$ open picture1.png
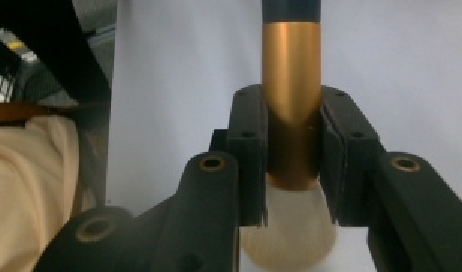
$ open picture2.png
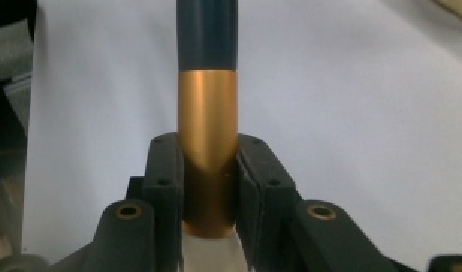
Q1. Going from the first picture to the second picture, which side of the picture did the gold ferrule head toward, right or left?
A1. left

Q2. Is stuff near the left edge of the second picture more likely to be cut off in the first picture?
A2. no

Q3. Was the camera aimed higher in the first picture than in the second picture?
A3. no

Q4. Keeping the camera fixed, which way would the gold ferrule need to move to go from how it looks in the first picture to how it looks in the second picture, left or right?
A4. left

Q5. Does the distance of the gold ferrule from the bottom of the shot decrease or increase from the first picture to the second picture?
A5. decrease

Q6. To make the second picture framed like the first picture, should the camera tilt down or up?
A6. down

